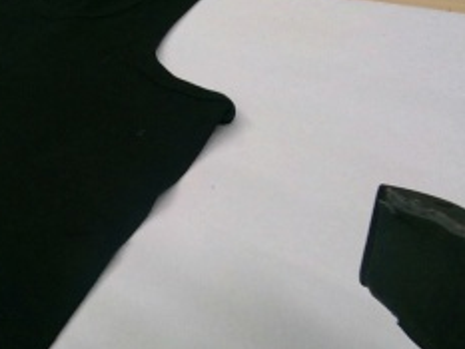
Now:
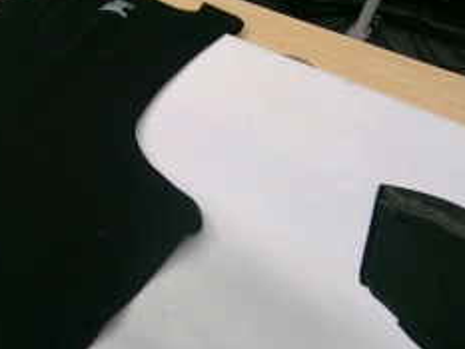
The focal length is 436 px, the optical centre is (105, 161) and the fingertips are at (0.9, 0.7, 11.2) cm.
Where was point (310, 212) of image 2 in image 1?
[334, 94]
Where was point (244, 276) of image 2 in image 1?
[285, 147]
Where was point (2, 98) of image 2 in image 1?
[24, 50]
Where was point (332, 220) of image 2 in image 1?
[355, 97]
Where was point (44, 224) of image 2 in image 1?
[83, 132]
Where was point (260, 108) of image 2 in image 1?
[270, 26]
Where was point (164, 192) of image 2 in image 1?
[193, 91]
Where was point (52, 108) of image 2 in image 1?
[74, 50]
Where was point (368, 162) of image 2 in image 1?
[379, 51]
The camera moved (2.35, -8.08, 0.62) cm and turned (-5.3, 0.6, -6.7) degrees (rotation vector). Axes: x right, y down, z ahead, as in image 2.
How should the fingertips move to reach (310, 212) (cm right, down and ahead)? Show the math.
Match in image 1: (334, 94)
Lens distortion: small
With the camera's turn undone = (334, 94) rotated by (5.3, -0.6, 6.7) degrees = (340, 80)
Parallax in y = 80 - 212 = -132 px
Pixels from centre = 80 - 161 = -81 px
Depth = (focal length · move down - pixels from centre · move ahead) / parallax = (436 · (-8.08) - (-81) · 0.62) / (-132) = (-3522.88 - (-50.22)) / (-132) = -3472.66 / (-132) = 26.3 cm
Right of the camera = (x - centre x) · depth / focal length = (310 - 105) · 26.3 / 436 = 12.4 cm
Down from the camera = (y - centre y) · depth / focal length = (212 - 161) · 26.3 / 436 = 3.1 cm
From the fingertips = (right, down, depth) - fingertips = (12.4, 3.1, 26.3) - (0.9, 0.7, 11.2) = (11.5, 2.4, 15.1) cm
Between the fingers? no
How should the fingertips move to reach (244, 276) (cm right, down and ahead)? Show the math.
Match in image 1: (285, 147)
Lens distortion: small
With the camera's turn undone = (285, 147) rotated by (5.3, -0.6, 6.7) degrees = (283, 128)
Parallax in y = 128 - 276 = -148 px
Pixels from centre = 128 - 161 = -33 px
Depth = (focal length · move down - pixels from centre · move ahead) / parallax = (436 · (-8.08) - (-33) · 0.62) / (-148) = (-3522.88 - (-20.46)) / (-148) = -3502.42 / (-148) = 23.7 cm
Right of the camera = (x - centre x) · depth / focal length = (244 - 105) · 23.7 / 436 = 7.6 cm
Down from the camera = (y - centre y) · depth / focal length = (276 - 161) · 23.7 / 436 = 6.3 cm
From the fingertips = (right, down, depth) - fingertips = (7.6, 6.3, 23.7) - (0.9, 0.7, 11.2) = (6.7, 5.6, 12.5) cm
Between the fingers? no
